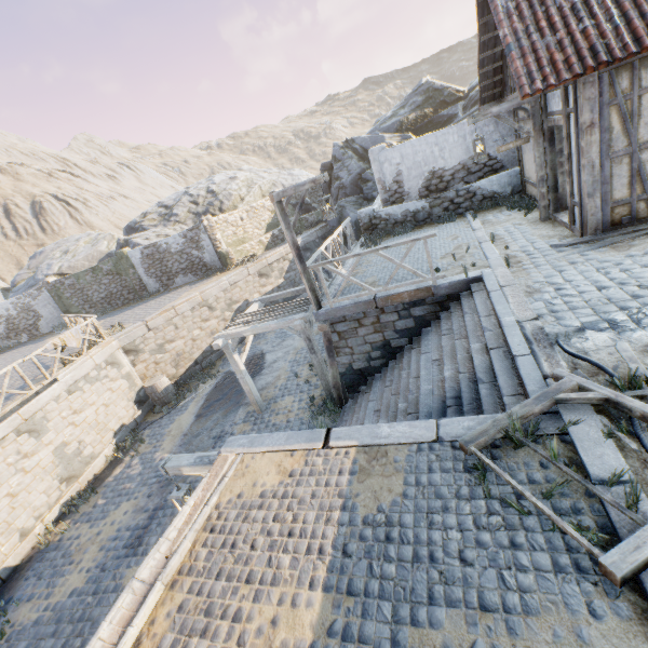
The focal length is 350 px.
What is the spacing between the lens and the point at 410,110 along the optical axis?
84.6 feet

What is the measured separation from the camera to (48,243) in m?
44.0

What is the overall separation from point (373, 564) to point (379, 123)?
2903 centimetres

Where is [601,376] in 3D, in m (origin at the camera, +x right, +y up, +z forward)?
(3.07, -0.59, 3.85)

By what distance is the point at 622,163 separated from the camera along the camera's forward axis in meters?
6.50

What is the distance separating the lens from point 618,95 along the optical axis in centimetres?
608

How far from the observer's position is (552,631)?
2.16 meters

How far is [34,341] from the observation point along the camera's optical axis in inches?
886

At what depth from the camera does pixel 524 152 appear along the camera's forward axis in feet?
35.3

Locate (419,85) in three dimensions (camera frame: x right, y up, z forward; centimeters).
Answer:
(703, 1749, 2602)

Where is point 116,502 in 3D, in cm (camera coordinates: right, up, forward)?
(-615, -530, 1002)

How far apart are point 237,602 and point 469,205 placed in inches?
524

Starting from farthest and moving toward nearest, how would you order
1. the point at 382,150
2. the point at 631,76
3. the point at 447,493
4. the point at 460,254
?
the point at 382,150 → the point at 460,254 → the point at 631,76 → the point at 447,493

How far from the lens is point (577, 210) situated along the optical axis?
7.44 meters

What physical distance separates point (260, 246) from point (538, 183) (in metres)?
16.8

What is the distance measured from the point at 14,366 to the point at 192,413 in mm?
5678

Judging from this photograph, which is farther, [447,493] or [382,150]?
[382,150]

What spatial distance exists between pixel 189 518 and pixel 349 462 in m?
2.00

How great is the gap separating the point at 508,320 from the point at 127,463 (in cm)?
1246

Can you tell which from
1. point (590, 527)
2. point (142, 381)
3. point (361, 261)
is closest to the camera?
point (590, 527)

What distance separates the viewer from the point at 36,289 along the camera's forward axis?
2336 cm

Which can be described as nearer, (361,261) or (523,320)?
(523,320)

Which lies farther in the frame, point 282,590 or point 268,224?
point 268,224
